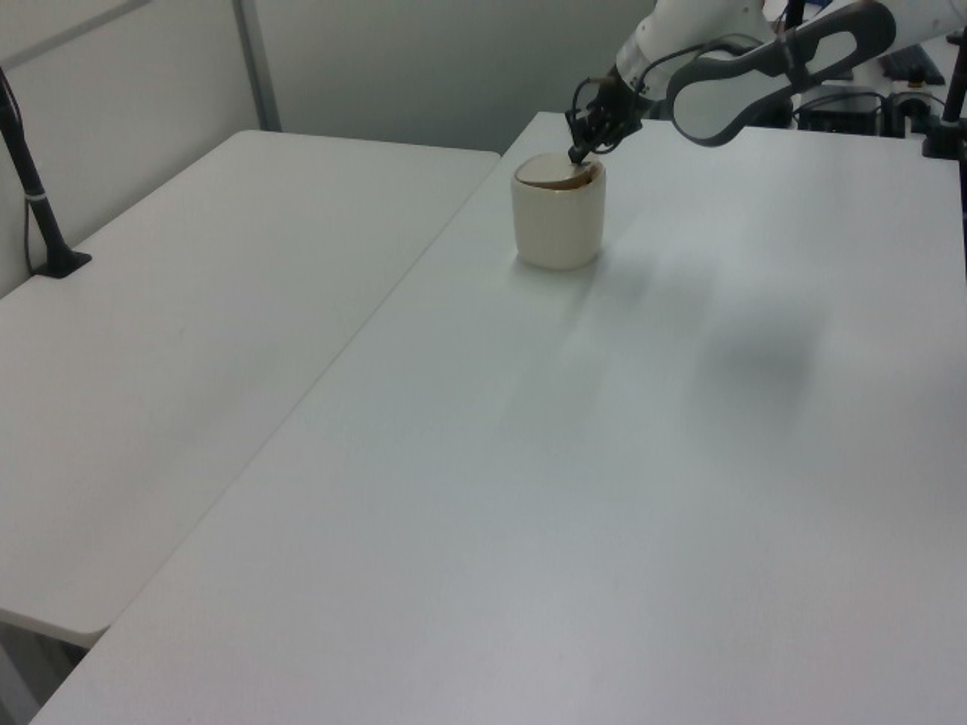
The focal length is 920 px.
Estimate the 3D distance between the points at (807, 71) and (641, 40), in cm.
23.8
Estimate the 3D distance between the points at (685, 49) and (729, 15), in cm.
6.3
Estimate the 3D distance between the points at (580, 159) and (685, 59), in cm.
25.1
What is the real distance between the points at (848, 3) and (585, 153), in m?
0.459
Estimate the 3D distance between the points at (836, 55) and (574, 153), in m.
0.443
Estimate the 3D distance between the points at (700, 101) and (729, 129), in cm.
4.6
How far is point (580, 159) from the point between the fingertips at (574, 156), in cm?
1.3
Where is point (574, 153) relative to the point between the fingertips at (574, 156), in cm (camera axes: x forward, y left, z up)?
-2.3, 0.2, -0.1
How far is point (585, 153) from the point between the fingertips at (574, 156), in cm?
2.4
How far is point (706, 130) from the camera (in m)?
1.049
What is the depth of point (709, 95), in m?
1.024
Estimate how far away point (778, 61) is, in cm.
97.5
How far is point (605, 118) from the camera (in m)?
1.249
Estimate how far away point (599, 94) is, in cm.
122.5
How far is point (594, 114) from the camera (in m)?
1.234
